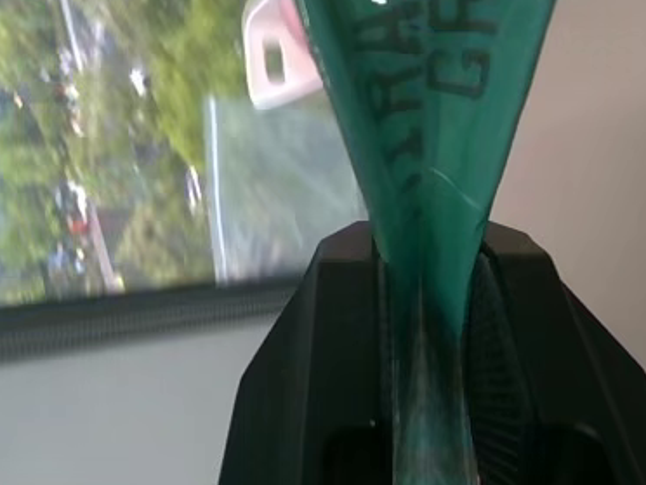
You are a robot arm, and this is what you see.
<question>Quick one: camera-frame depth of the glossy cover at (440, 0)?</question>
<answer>About 7.5 cm.</answer>
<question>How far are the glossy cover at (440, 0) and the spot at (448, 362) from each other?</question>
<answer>About 4.1 cm.</answer>
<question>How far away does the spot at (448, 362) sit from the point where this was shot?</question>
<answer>About 7.9 cm.</answer>
